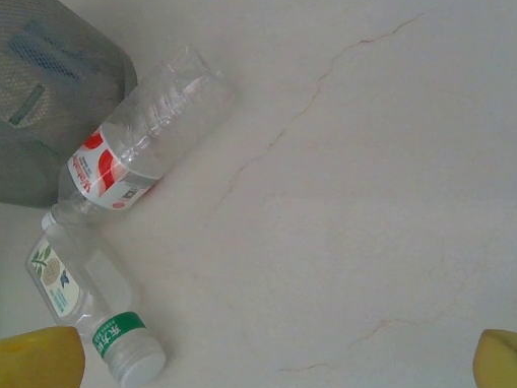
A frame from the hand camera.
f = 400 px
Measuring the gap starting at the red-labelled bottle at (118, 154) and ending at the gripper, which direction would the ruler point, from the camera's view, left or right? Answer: Right
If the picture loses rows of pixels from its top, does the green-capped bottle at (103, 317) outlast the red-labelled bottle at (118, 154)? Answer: Yes
